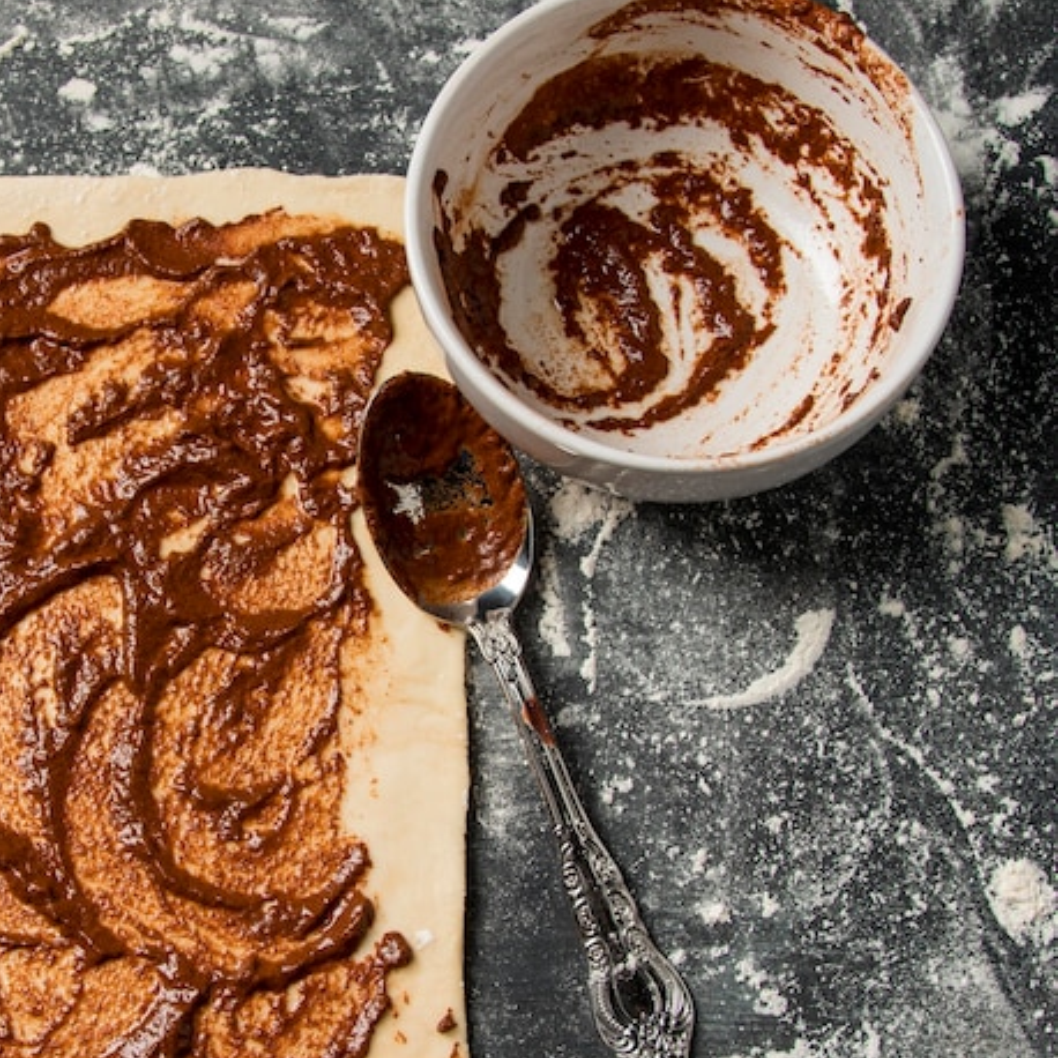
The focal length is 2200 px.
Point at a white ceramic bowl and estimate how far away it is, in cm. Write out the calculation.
Pixel: (684, 232)
Endpoints: (407, 199), (957, 269)
Span in the image = sqrt((957 - 407)^2 + (269 - 199)^2) = 554 px
Physical span: about 14.6 cm
Distance = focal length * physical span / span in the image = 2200 * 14.6 / 554 = 58.0 cm
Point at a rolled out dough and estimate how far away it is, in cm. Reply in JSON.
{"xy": [391, 800], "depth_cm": 57.5}
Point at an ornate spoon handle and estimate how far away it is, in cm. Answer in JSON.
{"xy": [599, 892], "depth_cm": 58.1}
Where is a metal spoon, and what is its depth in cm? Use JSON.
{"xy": [477, 590], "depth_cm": 57.9}
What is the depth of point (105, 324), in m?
0.595
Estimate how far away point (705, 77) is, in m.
0.581
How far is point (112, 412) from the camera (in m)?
0.588
